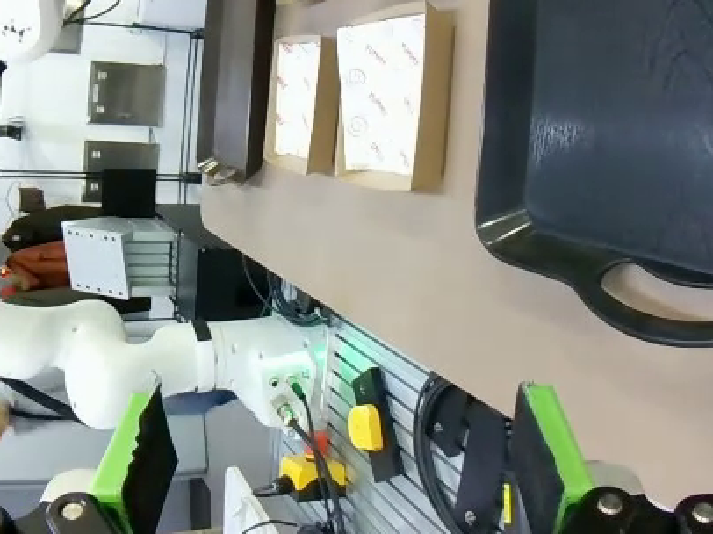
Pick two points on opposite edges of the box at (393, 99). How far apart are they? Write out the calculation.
Real size ≈ 15.2 cm
Endpoints: (393, 188), (395, 7)
Size in pixels = √((395 - 393)² + (188 - 7)²) = 181 px
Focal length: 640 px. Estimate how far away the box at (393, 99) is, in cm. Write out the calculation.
Distance = focal length × real size / size in pixels = 640 × 15.2 / 181 = 53.7 cm
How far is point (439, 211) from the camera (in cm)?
48.5
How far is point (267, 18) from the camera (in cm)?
81.3
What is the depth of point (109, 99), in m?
3.970
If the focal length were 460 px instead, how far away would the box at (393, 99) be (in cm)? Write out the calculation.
Distance = focal length × real size / size in pixels = 460 × 15.2 / 181 = 38.6 cm
